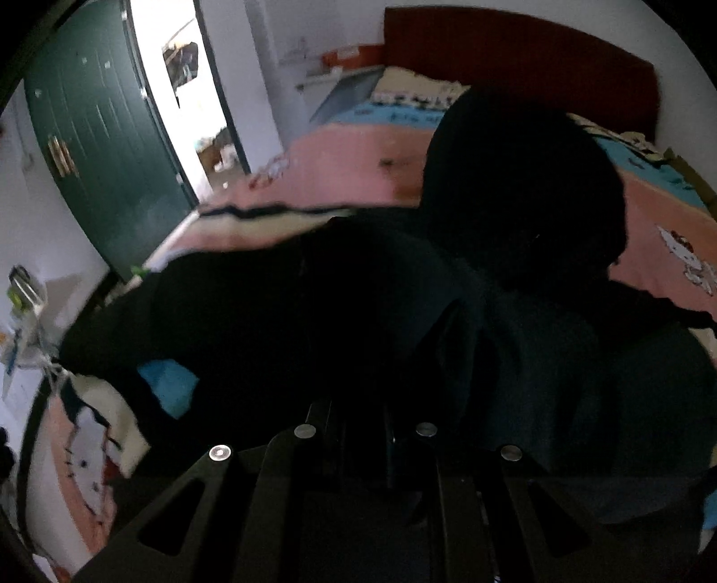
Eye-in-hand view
Could you estimate how much farther point <134, 224> is from the camera than the garment at pixel <516, 215>? A rough figure will do. Reply in plain English.

Point <134, 224> is farther by 38 inches.

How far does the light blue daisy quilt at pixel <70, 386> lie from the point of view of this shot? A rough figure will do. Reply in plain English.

This photo doesn't show any light blue daisy quilt.

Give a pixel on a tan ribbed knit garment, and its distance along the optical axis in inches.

There isn't a tan ribbed knit garment in this view.

So how far away from us is point <323, 140> in this picture? A rough figure will do. Reply in plain English.

26 inches.

